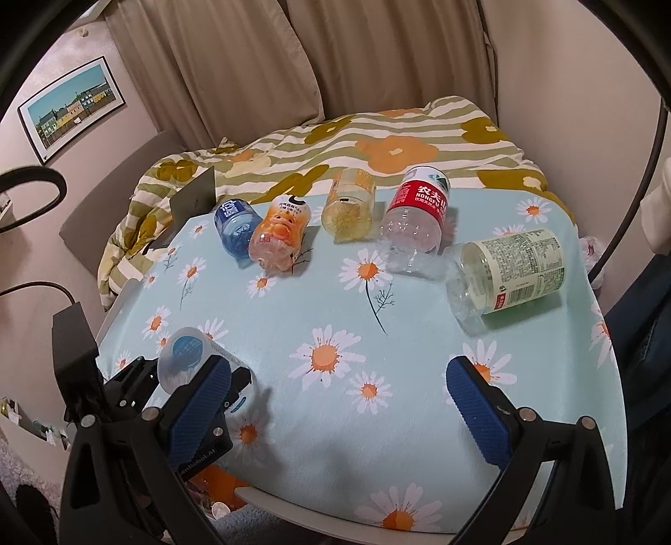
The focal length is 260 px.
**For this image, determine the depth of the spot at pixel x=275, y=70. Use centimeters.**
Approx. 102.2 centimeters.

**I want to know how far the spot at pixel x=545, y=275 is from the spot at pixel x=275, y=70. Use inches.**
Approx. 61.0 inches.

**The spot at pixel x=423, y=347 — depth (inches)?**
Approx. 8.1 inches.

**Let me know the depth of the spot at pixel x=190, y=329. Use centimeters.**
Approx. 19.3 centimeters.

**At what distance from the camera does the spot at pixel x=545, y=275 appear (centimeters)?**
Approx. 15.7 centimeters.

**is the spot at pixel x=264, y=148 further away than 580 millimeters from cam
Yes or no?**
Yes.

